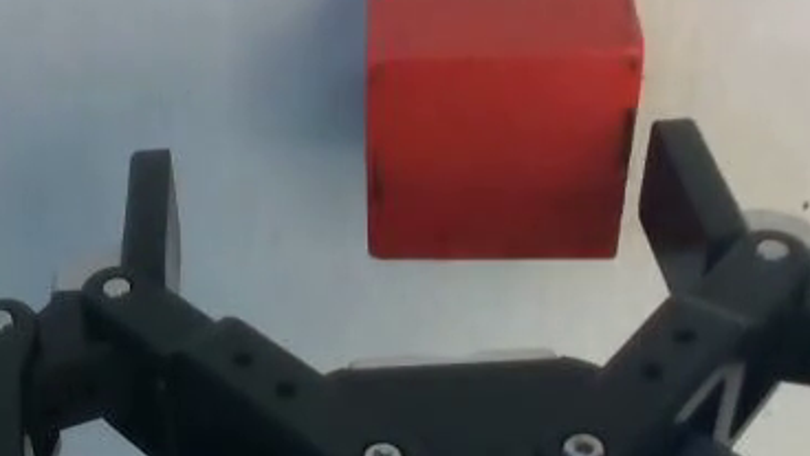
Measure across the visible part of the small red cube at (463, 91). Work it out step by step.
Real span ≈ 4.9 cm
Endpoints: (366, 91), (639, 91)
Apparent span = 639 − 366 = 273 px
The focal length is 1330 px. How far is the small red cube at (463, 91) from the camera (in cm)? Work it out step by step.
Depth = focal length × real span ÷ apparent span = 1330 × 4.9 ÷ 273 = 23.9 cm
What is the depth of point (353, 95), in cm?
30.9
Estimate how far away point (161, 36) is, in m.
0.30
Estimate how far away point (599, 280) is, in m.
0.34
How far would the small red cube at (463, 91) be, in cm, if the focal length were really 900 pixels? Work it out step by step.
Depth = focal length × real span ÷ apparent span = 900 × 4.9 ÷ 273 = 16.2 cm
